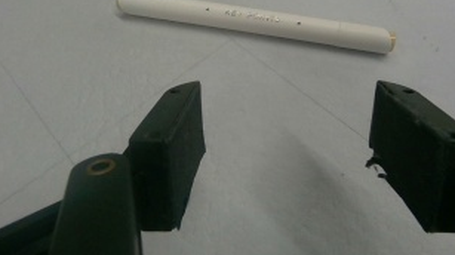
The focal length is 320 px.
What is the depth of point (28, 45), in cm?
16.8
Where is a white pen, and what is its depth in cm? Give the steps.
Location: (254, 21)
Endpoints: (253, 33), (257, 9)
Span in pixels = √((257 − 253)² + (33 − 9)²) = 24 px
Physical span ≈ 1.2 cm
Depth = focal length × physical span / span in pixels = 320 × 1.2 / 24 = 16.0 cm
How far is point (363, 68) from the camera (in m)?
0.160
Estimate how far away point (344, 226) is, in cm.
11.8
